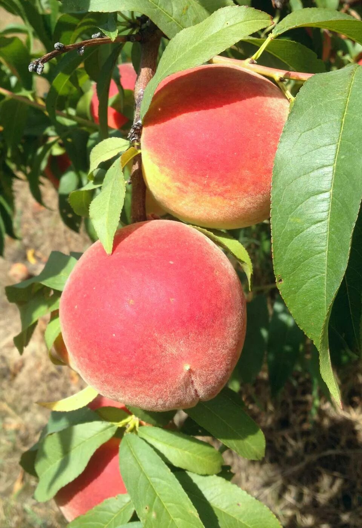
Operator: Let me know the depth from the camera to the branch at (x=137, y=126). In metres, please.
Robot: That's 0.314 metres.
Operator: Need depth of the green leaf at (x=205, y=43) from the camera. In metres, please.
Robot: I'd estimate 0.287 metres.
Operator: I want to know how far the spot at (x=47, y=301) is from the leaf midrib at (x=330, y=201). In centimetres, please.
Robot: Approximately 16.8 centimetres.
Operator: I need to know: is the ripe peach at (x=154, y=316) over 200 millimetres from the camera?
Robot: yes
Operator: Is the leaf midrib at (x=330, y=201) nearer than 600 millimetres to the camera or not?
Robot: yes
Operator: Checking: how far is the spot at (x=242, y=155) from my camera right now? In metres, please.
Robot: 0.296 metres, roughly.
